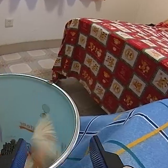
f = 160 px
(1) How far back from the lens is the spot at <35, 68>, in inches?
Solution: 58.5 in
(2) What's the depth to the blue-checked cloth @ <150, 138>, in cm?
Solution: 21.0 cm
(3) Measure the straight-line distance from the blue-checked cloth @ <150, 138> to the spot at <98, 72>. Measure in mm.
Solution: 741 mm
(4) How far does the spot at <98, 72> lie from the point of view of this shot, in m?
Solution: 0.937 m
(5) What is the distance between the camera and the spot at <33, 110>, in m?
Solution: 0.324 m
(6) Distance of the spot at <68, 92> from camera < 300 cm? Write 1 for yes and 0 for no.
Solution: 1
